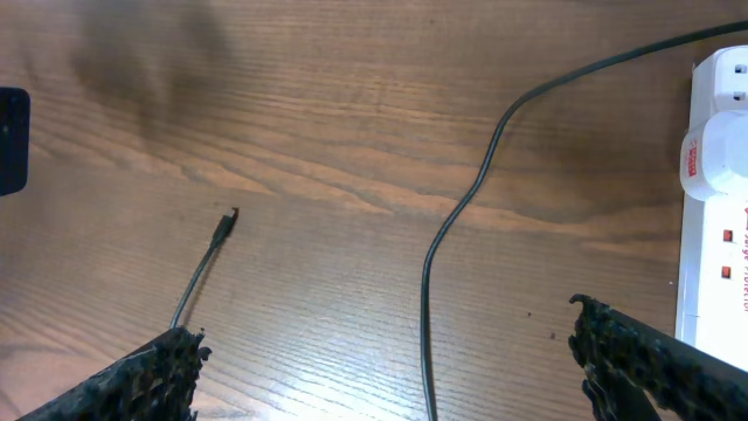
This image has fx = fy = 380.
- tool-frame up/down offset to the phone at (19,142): 0.3 centimetres up
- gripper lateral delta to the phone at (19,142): 25.1 centimetres left
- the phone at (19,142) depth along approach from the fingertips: 18.9 centimetres
